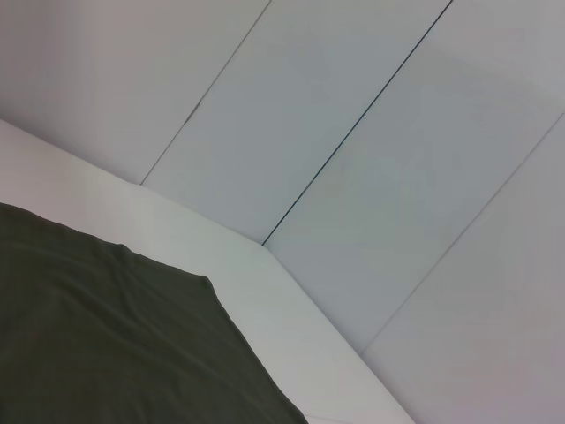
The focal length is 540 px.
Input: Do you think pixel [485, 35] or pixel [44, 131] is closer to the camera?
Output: pixel [44, 131]
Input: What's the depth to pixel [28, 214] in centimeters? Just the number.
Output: 62.5
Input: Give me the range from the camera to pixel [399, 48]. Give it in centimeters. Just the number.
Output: 116.9
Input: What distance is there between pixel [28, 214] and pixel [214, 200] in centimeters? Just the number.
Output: 55.1
